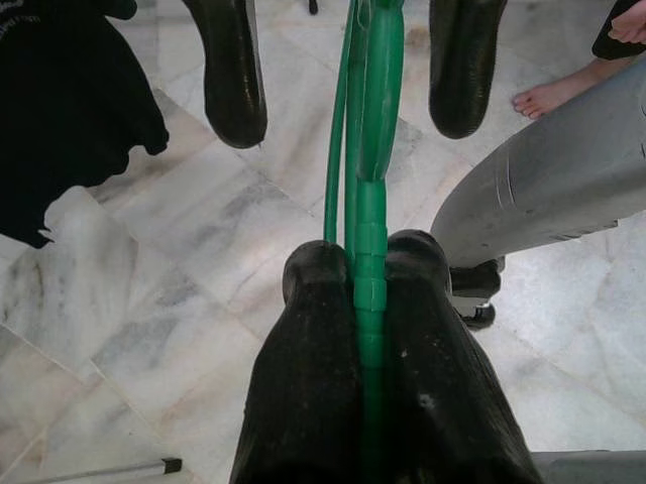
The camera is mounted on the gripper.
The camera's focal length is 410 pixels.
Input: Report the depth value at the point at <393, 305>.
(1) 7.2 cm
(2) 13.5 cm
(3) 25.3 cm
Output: 1
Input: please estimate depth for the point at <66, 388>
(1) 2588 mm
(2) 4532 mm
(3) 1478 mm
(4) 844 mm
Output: 4
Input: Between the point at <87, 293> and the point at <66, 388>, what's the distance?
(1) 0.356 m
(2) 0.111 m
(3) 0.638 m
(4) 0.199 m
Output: 4
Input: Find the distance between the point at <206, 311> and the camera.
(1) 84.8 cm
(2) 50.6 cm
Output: 1
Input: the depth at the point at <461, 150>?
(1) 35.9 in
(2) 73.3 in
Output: 1
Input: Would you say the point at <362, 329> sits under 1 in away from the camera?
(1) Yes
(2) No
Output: 2
